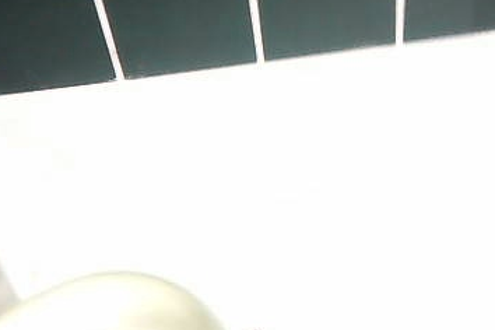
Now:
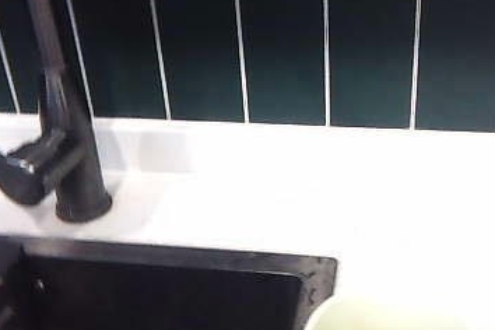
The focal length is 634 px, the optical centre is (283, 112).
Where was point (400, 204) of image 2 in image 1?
[124, 206]
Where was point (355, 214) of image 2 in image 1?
[44, 243]
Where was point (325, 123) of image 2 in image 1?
out of view
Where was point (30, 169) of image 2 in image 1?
out of view
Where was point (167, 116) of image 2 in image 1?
out of view
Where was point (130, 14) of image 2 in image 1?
out of view
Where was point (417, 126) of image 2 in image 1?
[128, 75]
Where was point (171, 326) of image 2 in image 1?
out of view
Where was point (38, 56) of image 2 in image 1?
out of view
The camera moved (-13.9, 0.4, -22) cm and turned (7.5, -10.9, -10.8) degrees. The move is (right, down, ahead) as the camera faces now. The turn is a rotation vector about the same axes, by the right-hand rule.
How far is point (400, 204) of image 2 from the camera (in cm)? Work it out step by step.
In image 1: (124, 206)
Lens distortion: small
Corrected for the turn = (124, 206) rotated by (-7.5, 10.9, 10.8) degrees = (223, 268)
Shift in x = 223 − 400 = -177 px
Pixels from centre = 223 − 283 = -60 px
Depth = (focal length × move right − pixels from centre × move ahead) / shift = (634 × (-13.9) − (-60) × (-22)) / (-177) = (-8812.6 − 1320) / (-177) = -10132.6 / (-177) = 57.2 cm
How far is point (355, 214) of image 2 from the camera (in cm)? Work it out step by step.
In image 1: (44, 243)
Lens distortion: small
Corrected for the turn = (44, 243) rotated by (-7.5, 10.9, 10.8) degrees = (141, 287)
Shift in x = 141 − 355 = -214 px
Pixels from centre = 141 − 283 = -142 px
Depth = (focal length × move right − pixels from centre × move ahead) / shift = (634 × (-13.9) − (-142) × (-22)) / (-214) = (-8812.6 − 3124) / (-214) = -11936.6 / (-214) = 55.8 cm
